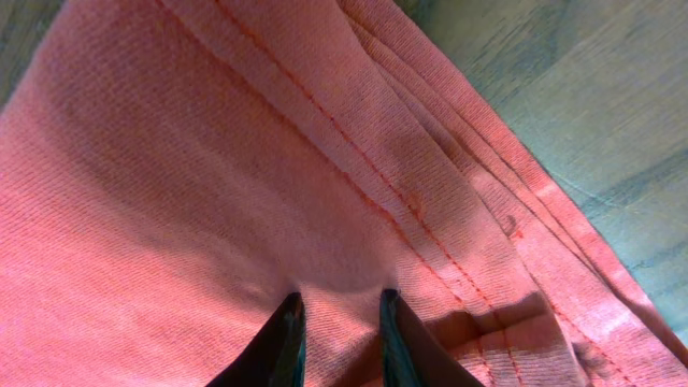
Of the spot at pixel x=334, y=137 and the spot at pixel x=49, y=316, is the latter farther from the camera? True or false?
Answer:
True
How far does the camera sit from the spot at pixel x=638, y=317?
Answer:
Around 9.1cm
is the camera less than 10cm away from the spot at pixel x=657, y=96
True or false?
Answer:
True
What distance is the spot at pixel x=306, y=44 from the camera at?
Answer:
Around 6.5cm
